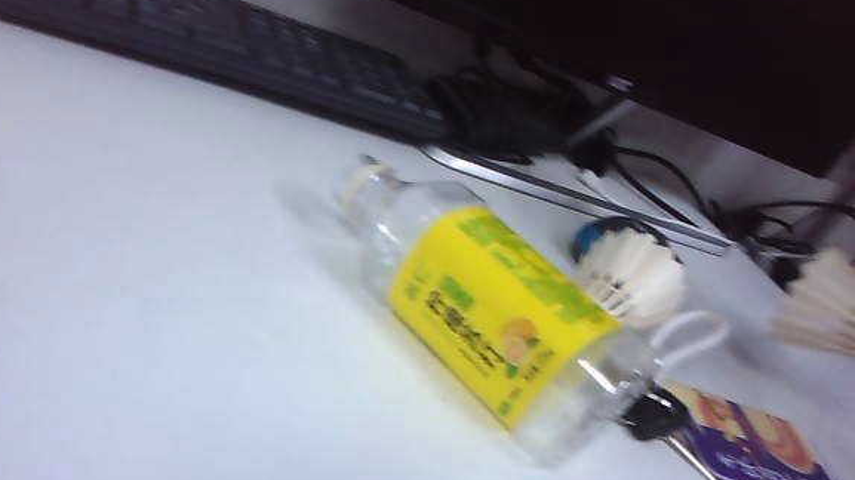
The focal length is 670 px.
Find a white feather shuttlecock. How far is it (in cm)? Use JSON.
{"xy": [633, 273], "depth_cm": 35.2}
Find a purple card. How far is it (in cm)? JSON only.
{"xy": [747, 446], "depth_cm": 36.0}
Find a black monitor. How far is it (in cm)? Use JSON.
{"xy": [741, 51], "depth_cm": 54.6}
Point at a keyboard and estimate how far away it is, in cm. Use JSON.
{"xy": [132, 11], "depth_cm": 39.4}
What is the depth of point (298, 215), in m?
0.349
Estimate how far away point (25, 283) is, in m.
0.232
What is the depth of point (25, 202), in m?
0.264
